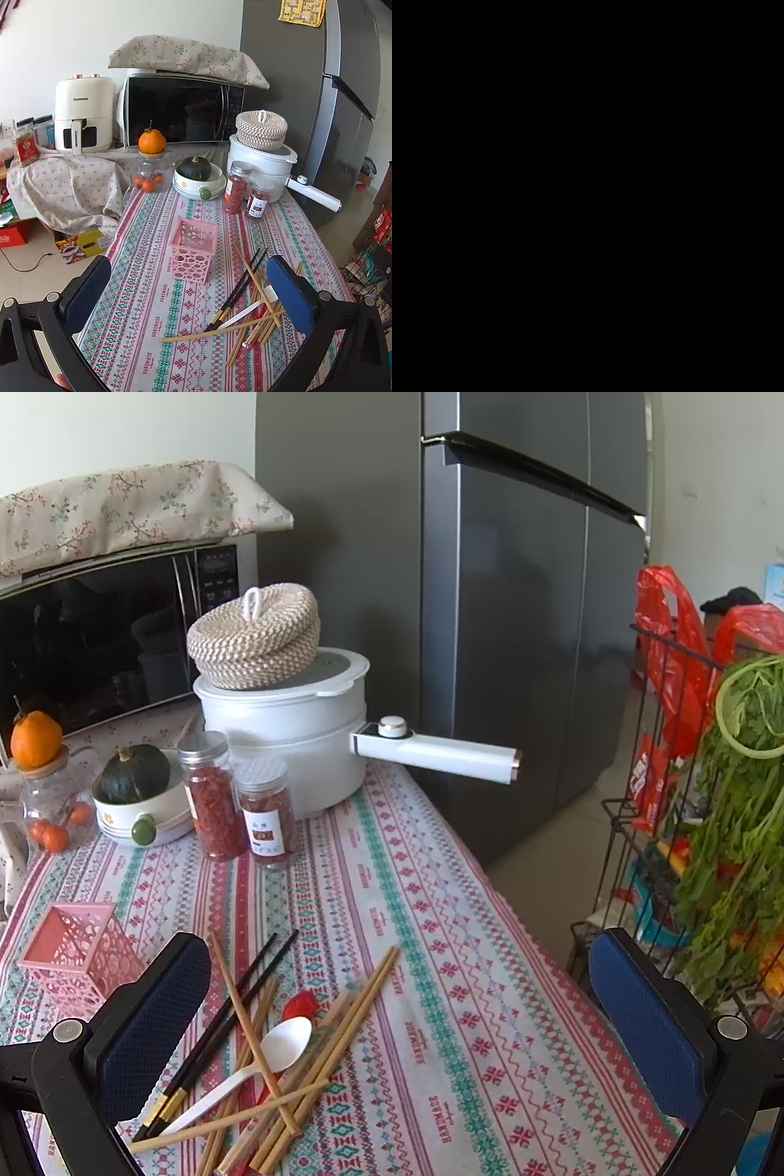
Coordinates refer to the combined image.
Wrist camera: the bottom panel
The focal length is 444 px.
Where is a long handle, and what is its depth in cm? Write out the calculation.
Pixel: (437, 754)
Endpoints: (351, 740), (520, 767)
Span in the image = sqrt((520 - 351)^2 + (767 - 740)^2) = 171 px
True span: about 21.8 cm
Distance = focal length * true span / span in the image = 444 * 21.8 / 171 = 56.6 cm
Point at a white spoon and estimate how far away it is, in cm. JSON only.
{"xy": [275, 1053], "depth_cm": 29.9}
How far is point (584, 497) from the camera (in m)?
0.742
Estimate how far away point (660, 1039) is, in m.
0.065
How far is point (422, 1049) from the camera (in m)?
0.311
